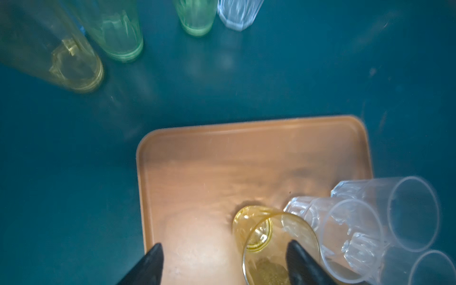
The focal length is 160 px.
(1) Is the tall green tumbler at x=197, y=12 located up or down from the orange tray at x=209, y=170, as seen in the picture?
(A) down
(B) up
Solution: (B)
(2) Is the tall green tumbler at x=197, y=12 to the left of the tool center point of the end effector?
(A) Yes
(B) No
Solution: (A)
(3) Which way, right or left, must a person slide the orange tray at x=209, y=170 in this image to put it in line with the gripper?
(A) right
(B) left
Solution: (A)
